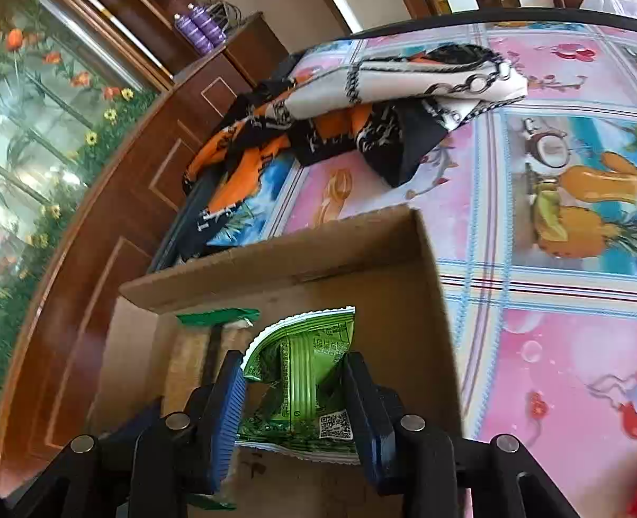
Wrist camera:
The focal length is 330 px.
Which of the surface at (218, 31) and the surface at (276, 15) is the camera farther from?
surface at (276, 15)
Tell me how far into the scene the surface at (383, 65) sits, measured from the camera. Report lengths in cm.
21
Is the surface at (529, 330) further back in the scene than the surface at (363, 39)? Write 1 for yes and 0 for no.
0
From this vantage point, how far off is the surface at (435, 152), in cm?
20
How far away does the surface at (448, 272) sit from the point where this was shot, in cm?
16
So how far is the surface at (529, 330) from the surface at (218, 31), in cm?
138
